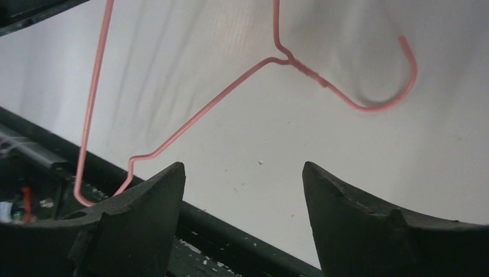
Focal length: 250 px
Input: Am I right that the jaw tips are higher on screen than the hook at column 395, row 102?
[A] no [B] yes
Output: A
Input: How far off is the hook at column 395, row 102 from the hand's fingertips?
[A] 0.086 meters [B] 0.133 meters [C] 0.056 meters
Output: B
